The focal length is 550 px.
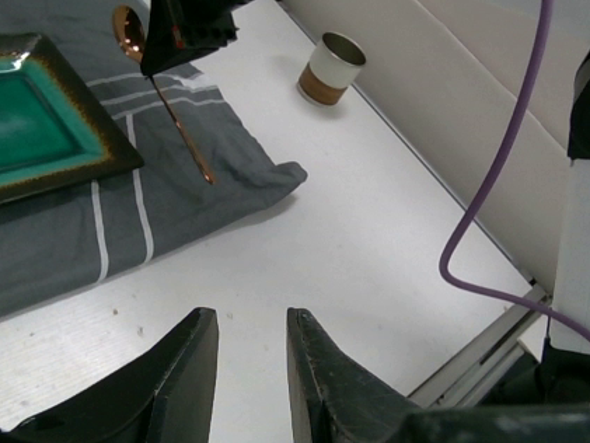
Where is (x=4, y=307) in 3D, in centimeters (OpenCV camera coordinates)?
(-22.5, 6.7, 41.0)

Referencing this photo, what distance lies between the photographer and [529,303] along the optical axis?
1.968 ft

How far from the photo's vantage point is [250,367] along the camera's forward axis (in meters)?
0.49

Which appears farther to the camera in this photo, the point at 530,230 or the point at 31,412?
the point at 530,230

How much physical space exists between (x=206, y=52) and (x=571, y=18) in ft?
1.03

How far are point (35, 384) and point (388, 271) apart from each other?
41.9 centimetres

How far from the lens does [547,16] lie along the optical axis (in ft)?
1.27

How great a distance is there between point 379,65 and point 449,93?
0.449 ft

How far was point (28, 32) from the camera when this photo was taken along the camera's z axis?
59.2cm

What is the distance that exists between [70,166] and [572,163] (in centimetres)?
43.3

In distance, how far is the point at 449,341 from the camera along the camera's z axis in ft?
2.11

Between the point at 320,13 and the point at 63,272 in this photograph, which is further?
the point at 320,13

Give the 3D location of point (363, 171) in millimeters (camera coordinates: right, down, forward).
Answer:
(95, -69, 780)

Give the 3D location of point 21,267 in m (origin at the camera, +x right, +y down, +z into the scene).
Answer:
(-0.224, 0.037, 0.436)

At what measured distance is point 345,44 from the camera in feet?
2.69

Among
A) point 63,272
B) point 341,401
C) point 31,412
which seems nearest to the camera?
point 341,401

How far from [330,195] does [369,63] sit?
359mm

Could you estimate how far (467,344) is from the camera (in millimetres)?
657

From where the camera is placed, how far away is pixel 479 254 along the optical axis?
0.79m

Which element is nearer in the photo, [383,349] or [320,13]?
[383,349]

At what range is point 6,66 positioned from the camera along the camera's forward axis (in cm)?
55.6

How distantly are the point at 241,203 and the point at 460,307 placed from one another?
311mm

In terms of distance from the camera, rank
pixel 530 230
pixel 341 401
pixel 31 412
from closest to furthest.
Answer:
pixel 341 401 < pixel 31 412 < pixel 530 230
